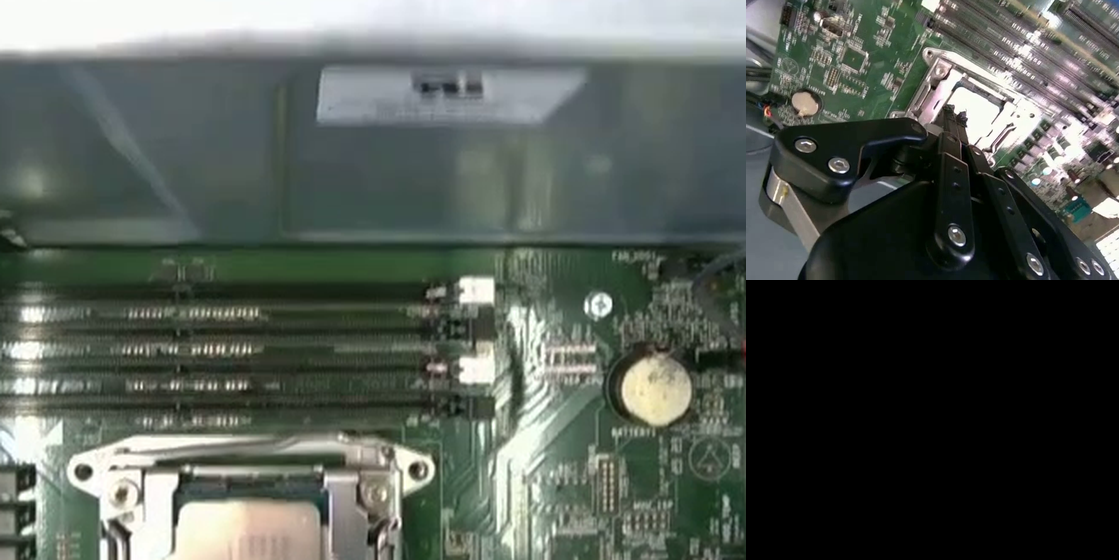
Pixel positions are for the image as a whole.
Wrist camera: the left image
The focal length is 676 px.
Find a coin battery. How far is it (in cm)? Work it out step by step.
Position in the image: (652, 387)
Edge pixels: (612, 367), (691, 407)
Size in pixels = √((691 - 612)² + (407 - 367)²) = 89 px
Physical size ≈ 2.4 cm
Distance from the camera = focal length × physical size / size in pixels = 676 × 2.4 / 89 = 18.2 cm
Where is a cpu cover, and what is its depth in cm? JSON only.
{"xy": [255, 464], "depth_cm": 18.6}
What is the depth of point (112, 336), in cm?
18.8
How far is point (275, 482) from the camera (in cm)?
18.6
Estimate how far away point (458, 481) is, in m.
0.190
